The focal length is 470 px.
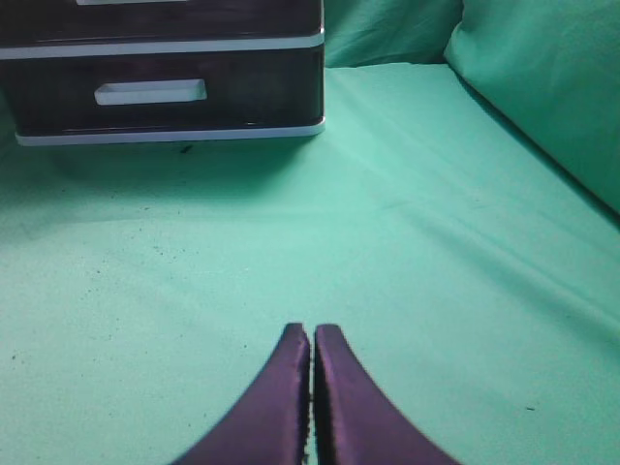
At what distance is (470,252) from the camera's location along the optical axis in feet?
1.187

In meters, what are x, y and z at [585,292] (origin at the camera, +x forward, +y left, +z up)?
(0.324, -0.185, -0.052)

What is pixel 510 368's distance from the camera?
0.280 meters

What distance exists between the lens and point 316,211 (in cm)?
40.9

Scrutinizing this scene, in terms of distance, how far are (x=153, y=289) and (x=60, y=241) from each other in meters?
0.106

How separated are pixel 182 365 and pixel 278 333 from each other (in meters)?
0.061

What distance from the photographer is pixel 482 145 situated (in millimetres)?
485

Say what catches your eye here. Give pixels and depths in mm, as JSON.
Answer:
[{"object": "bottom drawer", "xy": [166, 92], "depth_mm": 456}]

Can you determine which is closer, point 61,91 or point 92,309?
point 92,309

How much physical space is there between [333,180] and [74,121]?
0.277 m

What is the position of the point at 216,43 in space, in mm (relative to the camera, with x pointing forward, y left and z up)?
(443, 89, 159)

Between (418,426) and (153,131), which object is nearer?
(418,426)

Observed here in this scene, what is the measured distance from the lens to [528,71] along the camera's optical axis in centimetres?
47.3

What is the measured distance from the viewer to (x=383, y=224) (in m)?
0.393

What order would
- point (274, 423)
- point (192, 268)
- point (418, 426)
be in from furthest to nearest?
point (192, 268), point (418, 426), point (274, 423)

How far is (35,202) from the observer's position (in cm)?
43.3

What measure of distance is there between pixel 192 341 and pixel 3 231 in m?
0.219

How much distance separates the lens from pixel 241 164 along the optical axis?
0.476m
